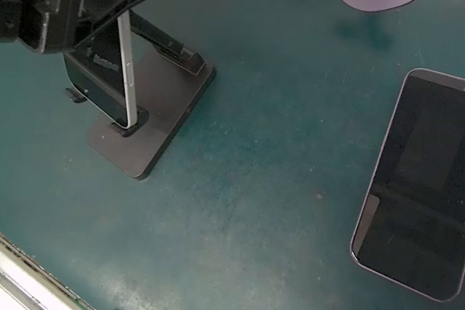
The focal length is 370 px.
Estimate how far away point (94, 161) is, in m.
0.326
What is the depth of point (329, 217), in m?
0.270
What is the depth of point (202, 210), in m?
0.291
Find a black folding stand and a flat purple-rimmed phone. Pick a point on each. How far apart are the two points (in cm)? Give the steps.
Black folding stand: pixel (157, 135), depth ≈ 31.6 cm
Flat purple-rimmed phone: pixel (431, 186), depth ≈ 25.9 cm
Gap across the image ≈ 20.9 cm
Depth gap = 31.6 - 25.9 = 5.7 cm
Total distance = sqrt(gap across the image^2 + depth gap^2) = sqrt(20.9^2 + 5.7^2) = 21.7 cm
